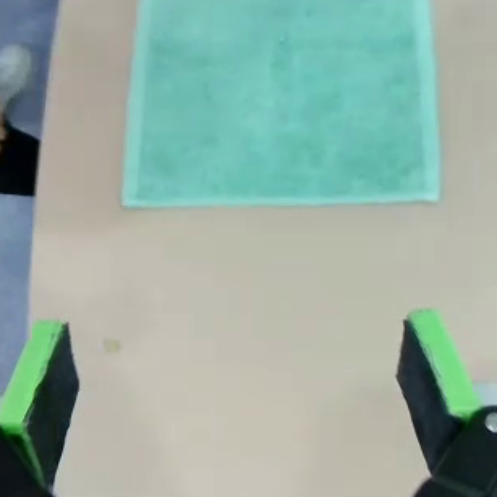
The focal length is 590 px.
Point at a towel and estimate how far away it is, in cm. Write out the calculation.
Pixel: (284, 62)
Opposite edges: (133, 65), (434, 58)
Span in pixels = sqrt((434 - 133)^2 + (65 - 58)^2) = 301 px
Physical span ≈ 33.9 cm
Depth = focal length * physical span / span in pixels = 590 * 33.9 / 301 = 66.4 cm
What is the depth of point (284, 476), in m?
0.55
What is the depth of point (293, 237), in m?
0.60
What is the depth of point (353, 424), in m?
0.55
